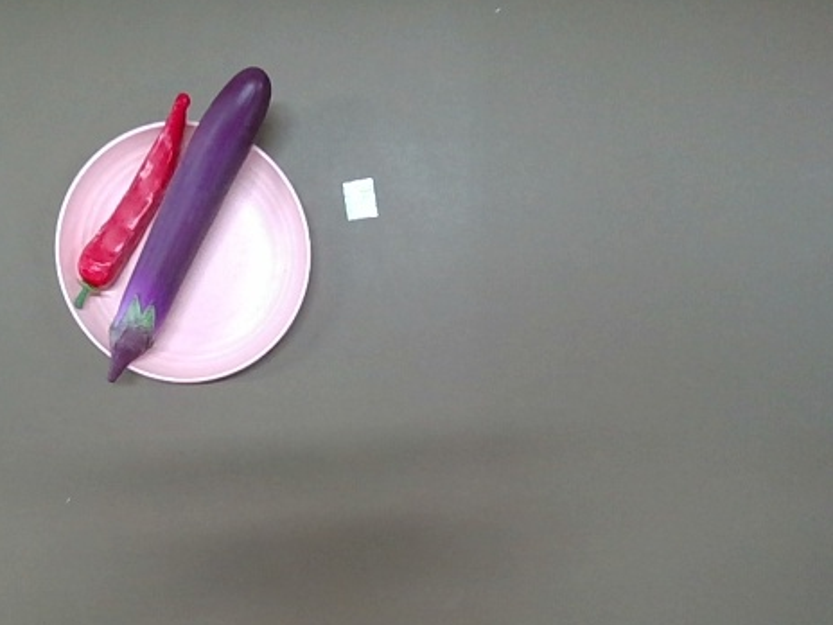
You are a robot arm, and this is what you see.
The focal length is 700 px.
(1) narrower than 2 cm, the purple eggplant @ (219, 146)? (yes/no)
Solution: No.
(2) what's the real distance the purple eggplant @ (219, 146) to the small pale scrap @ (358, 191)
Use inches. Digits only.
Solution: 4.6
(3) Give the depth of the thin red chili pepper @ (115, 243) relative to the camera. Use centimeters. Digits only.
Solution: 53.5
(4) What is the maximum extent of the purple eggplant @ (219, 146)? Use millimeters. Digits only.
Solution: 240
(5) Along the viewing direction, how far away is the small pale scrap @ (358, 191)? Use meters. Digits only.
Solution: 0.553
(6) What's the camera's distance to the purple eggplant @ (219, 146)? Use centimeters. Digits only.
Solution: 49.7
